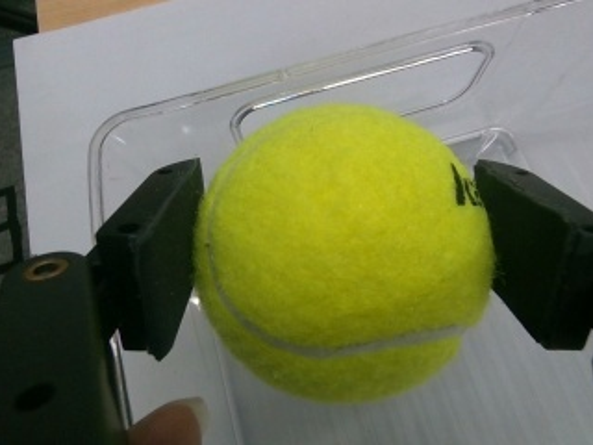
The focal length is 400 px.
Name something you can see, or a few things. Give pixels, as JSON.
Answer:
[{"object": "yellow tennis ball", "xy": [340, 251]}]

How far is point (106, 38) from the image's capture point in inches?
8.61

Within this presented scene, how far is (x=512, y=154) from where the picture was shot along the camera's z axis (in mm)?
177

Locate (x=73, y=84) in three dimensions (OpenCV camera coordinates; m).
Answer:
(-0.115, -0.071, 0.210)

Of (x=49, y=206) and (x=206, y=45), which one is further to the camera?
(x=206, y=45)

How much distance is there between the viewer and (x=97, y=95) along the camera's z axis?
0.207m

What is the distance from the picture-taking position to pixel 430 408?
0.145m

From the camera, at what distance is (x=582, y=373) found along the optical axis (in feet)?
0.479

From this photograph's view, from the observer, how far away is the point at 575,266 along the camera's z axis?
7.2cm

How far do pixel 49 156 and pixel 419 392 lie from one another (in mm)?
197

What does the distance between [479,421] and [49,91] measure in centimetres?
24.7

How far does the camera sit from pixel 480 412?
144 millimetres

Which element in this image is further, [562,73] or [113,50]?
[113,50]

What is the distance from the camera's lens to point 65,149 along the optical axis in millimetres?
198

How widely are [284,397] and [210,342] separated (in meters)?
0.036

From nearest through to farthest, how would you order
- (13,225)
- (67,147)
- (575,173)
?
(575,173)
(67,147)
(13,225)

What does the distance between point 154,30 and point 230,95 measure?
136mm

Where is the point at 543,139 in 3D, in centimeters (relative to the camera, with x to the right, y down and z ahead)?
(11.3, -3.8, 17.8)
